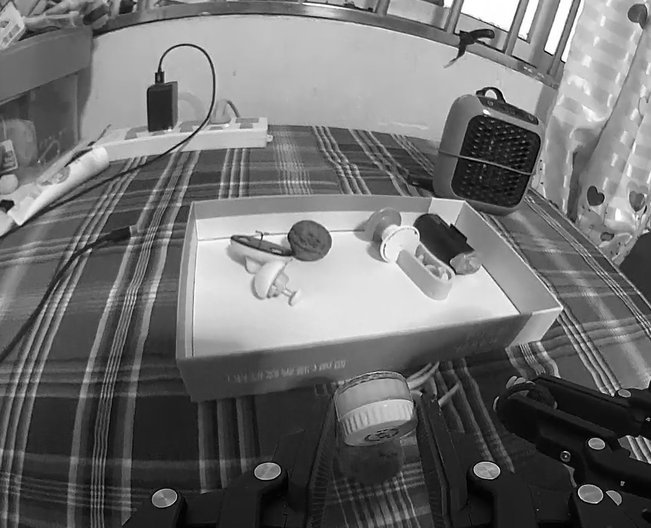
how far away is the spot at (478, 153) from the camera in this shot Its depth is about 13.0 inches.
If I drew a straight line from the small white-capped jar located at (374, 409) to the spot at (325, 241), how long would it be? It's about 6.3 inches.
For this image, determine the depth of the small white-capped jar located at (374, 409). It's 4.0 inches away.
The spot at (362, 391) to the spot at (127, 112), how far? ~25.2 inches
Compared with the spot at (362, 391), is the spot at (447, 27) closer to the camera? Nope
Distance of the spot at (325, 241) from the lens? It's 9.7 inches away.
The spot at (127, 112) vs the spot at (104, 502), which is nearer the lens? The spot at (104, 502) is nearer the lens.
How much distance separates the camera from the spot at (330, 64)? It's about 21.3 inches away.
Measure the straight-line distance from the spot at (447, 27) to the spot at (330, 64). The distance is about 9.4 inches.
